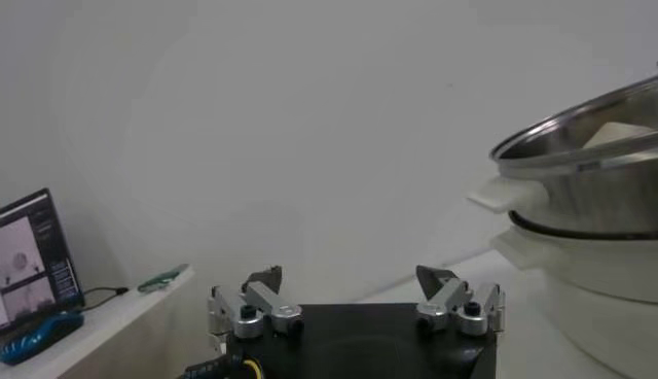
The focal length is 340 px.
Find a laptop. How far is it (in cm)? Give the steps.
Location: (29, 247)
Opposite edges: (8, 204), (41, 312)
Span in pixels = √((41 − 8)² + (312 − 204)²) = 113 px
Actual span ≈ 22.9 cm
Distance = focal length × actual span / span in pixels = 340 × 22.9 / 113 = 68.9 cm
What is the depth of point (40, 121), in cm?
72.8
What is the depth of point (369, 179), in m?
0.671
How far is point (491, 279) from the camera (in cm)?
55.8
